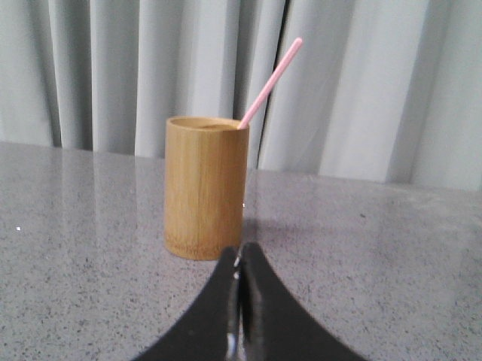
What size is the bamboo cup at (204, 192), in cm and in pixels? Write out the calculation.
True size ≈ 14.5 cm
Endpoints: (202, 258), (207, 118)
Apparent size = √((207 - 202)² + (258 - 118)²) = 140 px
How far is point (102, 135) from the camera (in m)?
0.734
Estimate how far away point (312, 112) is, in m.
0.696
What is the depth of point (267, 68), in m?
0.652
